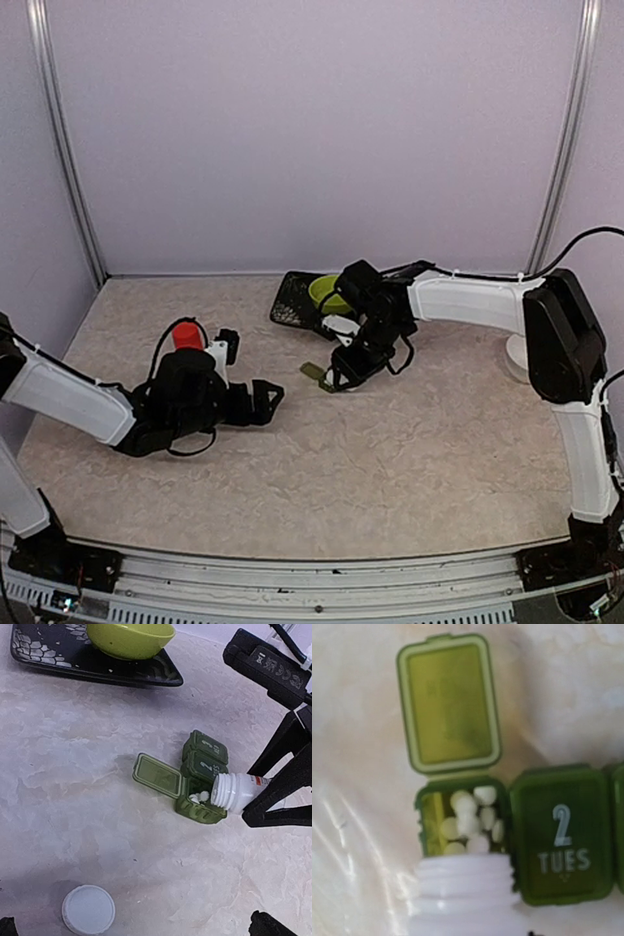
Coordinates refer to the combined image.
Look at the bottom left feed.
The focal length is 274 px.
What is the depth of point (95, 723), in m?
0.239
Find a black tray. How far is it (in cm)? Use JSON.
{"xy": [37, 647], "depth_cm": 25.2}
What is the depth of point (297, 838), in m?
0.273
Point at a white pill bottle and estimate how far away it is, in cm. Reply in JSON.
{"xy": [235, 790], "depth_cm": 19.2}
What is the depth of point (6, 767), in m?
0.182
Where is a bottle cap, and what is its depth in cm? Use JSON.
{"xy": [88, 910], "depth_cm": 14.3}
